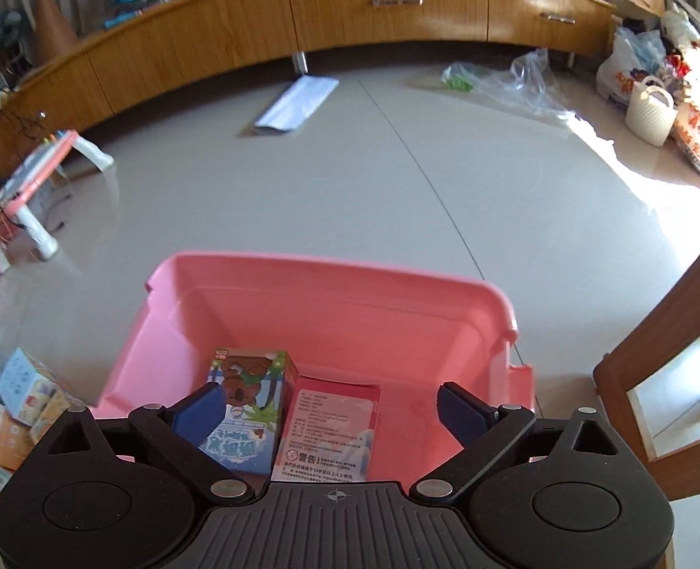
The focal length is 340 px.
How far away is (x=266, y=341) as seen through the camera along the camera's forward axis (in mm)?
331

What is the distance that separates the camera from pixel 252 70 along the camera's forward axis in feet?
3.231

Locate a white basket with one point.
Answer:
[649, 112]

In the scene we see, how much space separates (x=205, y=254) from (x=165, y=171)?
0.532 metres

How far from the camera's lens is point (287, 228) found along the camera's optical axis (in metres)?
0.500

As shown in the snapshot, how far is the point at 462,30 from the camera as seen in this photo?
726 mm

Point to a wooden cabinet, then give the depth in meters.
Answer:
(302, 32), 0.686 meters

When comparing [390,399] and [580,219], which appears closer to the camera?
[390,399]

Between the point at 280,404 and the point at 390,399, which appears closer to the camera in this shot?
the point at 280,404

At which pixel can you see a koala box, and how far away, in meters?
(251, 411), 0.263 meters

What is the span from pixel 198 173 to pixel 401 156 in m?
0.390

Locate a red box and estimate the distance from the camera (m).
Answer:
(330, 435), 0.249 m

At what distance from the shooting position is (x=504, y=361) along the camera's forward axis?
193 millimetres

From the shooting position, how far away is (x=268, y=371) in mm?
284

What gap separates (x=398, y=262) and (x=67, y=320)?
1.756 ft

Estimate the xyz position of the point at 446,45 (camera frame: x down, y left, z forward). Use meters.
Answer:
(-0.847, -0.350, 0.992)

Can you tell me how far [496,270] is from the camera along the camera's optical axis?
425 mm

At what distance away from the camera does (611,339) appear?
1.142 ft

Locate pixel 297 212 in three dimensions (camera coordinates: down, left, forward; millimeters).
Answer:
(-110, 78, 518)

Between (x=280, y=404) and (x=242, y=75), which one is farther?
(x=242, y=75)

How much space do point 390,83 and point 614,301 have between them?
731 mm
